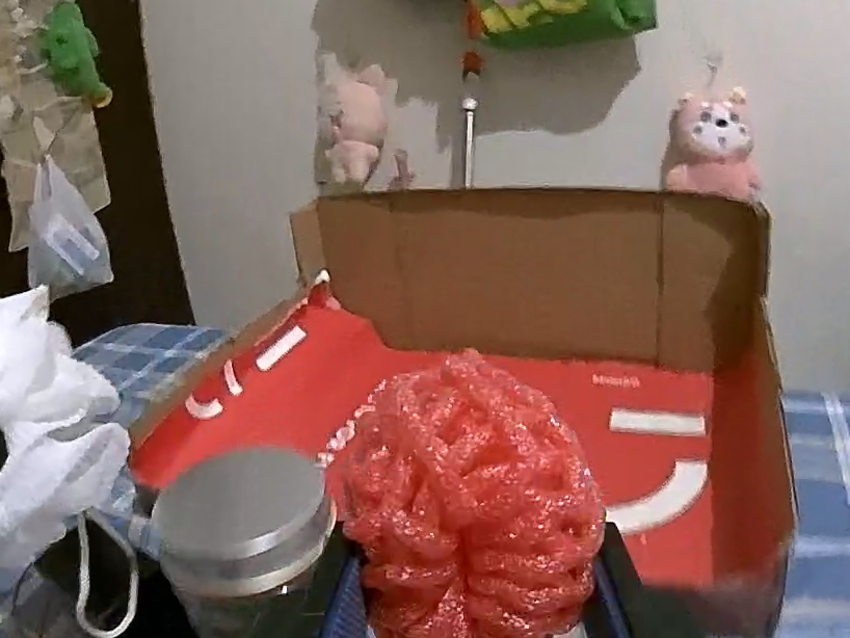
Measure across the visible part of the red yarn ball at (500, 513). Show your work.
True span ~ 3.9 cm
Opposite edges: (356, 543), (599, 493)
Span in the image = sqrt((599 - 356)**2 + (543 - 493)**2) = 248 px
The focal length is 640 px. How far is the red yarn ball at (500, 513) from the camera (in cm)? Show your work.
Depth = focal length * true span / span in the image = 640 * 3.9 / 248 = 10.1 cm
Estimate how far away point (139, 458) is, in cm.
34.3
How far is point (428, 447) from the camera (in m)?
0.097
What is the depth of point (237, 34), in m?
1.347
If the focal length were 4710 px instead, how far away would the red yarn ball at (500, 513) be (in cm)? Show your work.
Depth = focal length * true span / span in the image = 4710 * 3.9 / 248 = 74.1 cm
